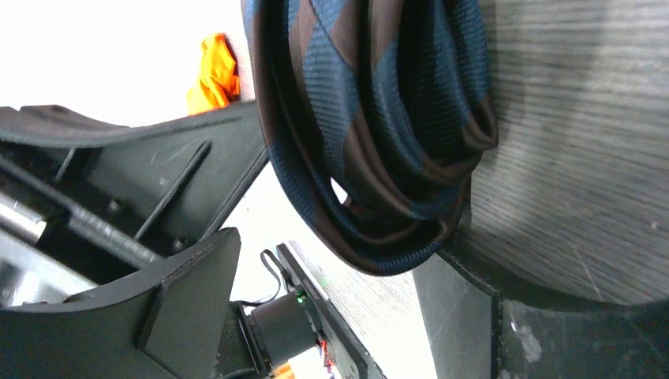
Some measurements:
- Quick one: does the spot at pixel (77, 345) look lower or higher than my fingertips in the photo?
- Lower
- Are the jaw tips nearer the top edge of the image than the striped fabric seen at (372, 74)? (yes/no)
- No
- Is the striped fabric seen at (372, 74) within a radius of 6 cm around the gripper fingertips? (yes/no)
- No
